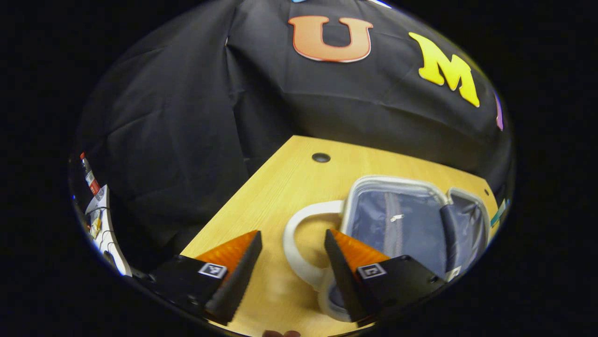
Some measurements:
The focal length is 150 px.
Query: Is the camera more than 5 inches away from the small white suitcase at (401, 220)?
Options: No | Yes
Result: Yes
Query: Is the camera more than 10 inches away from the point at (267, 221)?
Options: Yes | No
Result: No
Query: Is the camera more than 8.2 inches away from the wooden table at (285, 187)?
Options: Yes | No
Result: Yes
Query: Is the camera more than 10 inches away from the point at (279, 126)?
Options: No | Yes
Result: Yes
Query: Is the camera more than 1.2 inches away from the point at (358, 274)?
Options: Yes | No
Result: Yes
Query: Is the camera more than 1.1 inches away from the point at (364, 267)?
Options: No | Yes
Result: Yes
